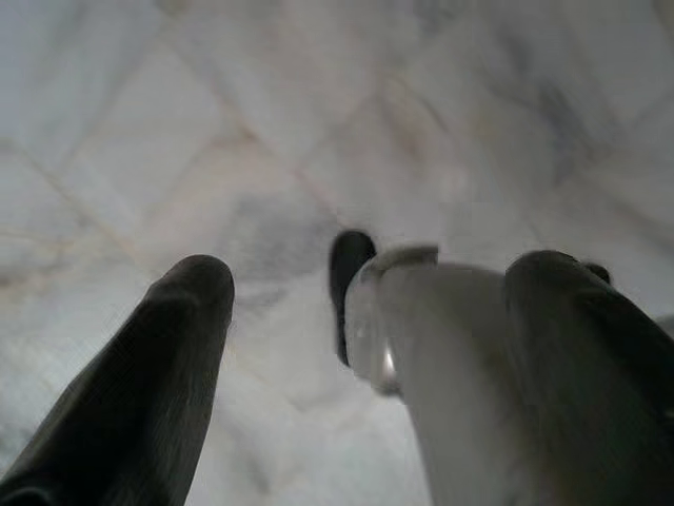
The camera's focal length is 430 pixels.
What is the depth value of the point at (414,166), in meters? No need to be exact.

Estimated at 0.59 m.

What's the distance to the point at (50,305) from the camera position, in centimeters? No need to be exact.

It's 61 cm away.

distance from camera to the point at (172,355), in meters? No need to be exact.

I'd estimate 0.07 m.

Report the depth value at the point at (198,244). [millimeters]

It's about 604 mm away.

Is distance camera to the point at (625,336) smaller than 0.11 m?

yes

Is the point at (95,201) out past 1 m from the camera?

no

